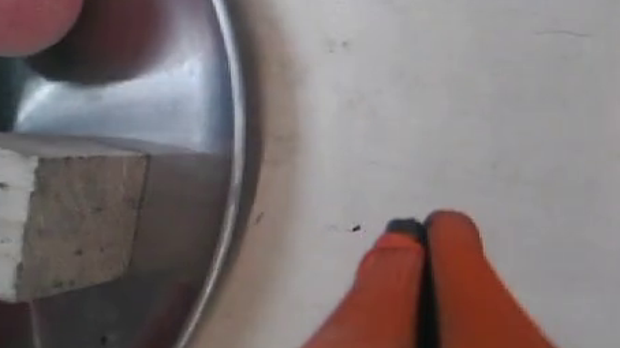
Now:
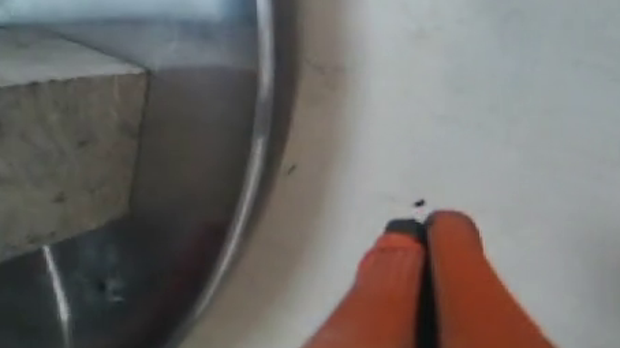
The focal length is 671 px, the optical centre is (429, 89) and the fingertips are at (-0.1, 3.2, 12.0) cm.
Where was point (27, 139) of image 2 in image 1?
[60, 202]
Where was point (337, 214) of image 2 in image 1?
[296, 249]
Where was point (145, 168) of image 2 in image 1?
[142, 235]
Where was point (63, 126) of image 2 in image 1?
[85, 194]
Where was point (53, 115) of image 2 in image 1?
[79, 184]
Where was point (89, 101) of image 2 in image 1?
[105, 176]
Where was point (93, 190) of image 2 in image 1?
[103, 249]
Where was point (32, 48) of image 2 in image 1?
[59, 143]
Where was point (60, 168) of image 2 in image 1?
[81, 228]
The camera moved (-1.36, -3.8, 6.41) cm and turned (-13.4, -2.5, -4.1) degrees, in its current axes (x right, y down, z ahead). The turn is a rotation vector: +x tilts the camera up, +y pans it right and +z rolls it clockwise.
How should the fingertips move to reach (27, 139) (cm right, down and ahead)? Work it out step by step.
Match in image 1: (60, 202)
Lens distortion: small
Without the rotation = (60, 202) rotated by (13.4, 2.5, 4.1) degrees = (98, 18)
Shift in y = 18 − 139 = -121 px
Pixels from centre = 18 − 89 = -71 px
Depth = (focal length × move down − pixels from centre × move ahead) / shift = (671 × (-3.8) − (-71) × 6.41) / (-121) = (-2549.8 − (-455.11)) / (-121) = -2094.69 / (-121) = 17.3 cm
Right of the camera = (x − centre x) × depth / focal length = (27 − 429) × 17.3 / 671 = -10.4 cm
Down from the camera = (y − centre y) × depth / focal length = (139 − 89) × 17.3 / 671 = 1.3 cm
From the fingertips = (right, down, depth) − fingertips = (-10.4, 1.3, 17.3) − (-0.1, 3.2, 12.0) = (-10.3, -1.9, 5.3) cm
Would the fingertips close on that exact spot? no
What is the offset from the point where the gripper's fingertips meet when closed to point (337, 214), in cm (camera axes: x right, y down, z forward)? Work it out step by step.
Match in image 1: (296, 249)
Lens distortion: small
Without the rotation = (296, 249) rotated by (13.4, 2.5, 4.1) degrees = (324, 80)
Shift in y = 80 − 214 = -134 px
Pixels from centre = 80 − 89 = -9 px
Depth = (focal length × move down − pixels from centre × move ahead) / shift = (671 × (-3.8) − (-9) × 6.41) / (-134) = (-2549.8 − (-57.69)) / (-134) = -2492.11 / (-134) = 18.6 cm
Right of the camera = (x − centre x) × depth / focal length = (337 − 429) × 18.6 / 671 = -2.6 cm
Down from the camera = (y − centre y) × depth / focal length = (214 − 89) × 18.6 / 671 = 3.5 cm
From the fingertips = (right, down, depth) − fingertips = (-2.6, 3.5, 18.6) − (-0.1, 3.2, 12.0) = (-2.5, 0.3, 6.6) cm
Would the fingertips close on that exact spot? no
